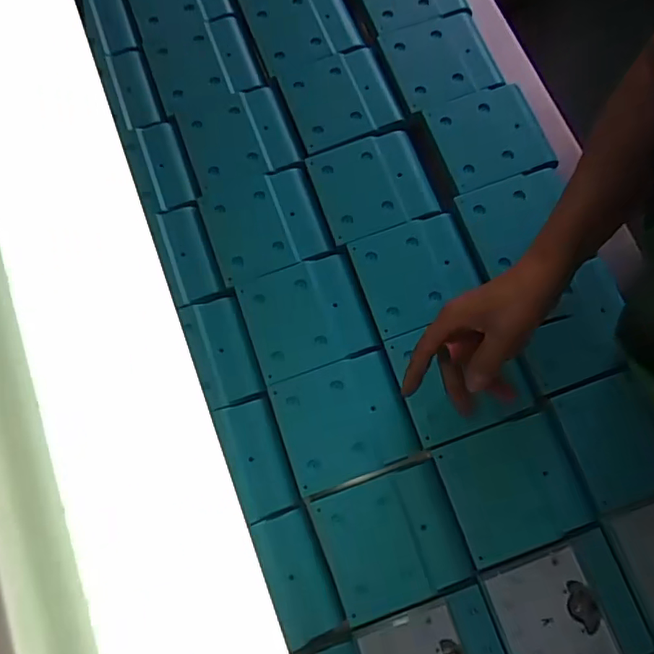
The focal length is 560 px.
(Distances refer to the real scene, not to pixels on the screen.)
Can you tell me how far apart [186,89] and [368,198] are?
0.751 feet

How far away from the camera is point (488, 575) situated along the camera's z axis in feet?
1.54

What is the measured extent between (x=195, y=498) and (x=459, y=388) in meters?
0.37

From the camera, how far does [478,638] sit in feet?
1.53

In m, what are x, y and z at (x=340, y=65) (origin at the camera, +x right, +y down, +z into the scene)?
(0.015, -0.279, 0.579)

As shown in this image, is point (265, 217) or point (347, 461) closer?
point (347, 461)

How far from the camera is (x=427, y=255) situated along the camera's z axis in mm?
532

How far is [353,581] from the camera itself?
46.8cm

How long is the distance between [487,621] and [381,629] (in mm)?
88

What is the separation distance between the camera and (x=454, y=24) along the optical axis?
0.59m

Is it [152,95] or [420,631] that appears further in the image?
[152,95]

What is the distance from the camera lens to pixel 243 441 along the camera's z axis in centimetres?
50.6

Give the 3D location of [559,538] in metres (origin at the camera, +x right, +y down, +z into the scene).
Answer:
(0.194, 0.175, 0.469)

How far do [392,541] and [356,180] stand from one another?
33.7cm

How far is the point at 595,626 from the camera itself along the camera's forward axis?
45.8cm

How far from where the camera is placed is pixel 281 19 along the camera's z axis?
59.6 centimetres

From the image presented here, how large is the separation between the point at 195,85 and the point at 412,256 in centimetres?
29.7

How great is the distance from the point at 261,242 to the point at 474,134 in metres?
0.24

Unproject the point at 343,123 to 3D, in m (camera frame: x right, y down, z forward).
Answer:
(0.017, -0.211, 0.565)

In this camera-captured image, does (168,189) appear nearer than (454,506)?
No

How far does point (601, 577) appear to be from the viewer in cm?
46.4
